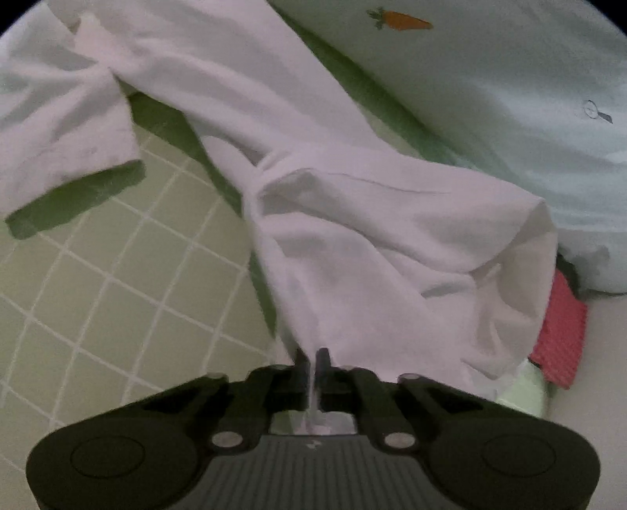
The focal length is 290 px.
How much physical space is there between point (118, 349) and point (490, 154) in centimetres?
46.0

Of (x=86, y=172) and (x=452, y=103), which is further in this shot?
(x=452, y=103)

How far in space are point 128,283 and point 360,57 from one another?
0.324 m

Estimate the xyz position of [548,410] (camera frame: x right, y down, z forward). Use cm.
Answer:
(54.1, 28.9, 46.7)

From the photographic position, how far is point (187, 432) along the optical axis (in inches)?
2.38

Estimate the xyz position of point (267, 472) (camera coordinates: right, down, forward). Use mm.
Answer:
(-9, 37, 49)

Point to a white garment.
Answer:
(345, 220)

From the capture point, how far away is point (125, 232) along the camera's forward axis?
15.3 centimetres

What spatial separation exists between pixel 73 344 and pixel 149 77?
194mm

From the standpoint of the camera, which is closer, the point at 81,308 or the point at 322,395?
the point at 322,395

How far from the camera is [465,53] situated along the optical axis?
205 millimetres

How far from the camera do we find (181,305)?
16.0 centimetres

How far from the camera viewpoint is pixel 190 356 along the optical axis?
0.154 metres

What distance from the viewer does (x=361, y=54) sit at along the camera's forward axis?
253 mm

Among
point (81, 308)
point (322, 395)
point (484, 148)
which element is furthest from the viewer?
point (484, 148)

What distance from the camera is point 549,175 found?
11.88 inches

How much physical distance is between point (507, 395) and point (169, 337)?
0.428 metres

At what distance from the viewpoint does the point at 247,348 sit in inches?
6.82

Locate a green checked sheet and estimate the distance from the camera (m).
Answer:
(117, 283), 0.143 m
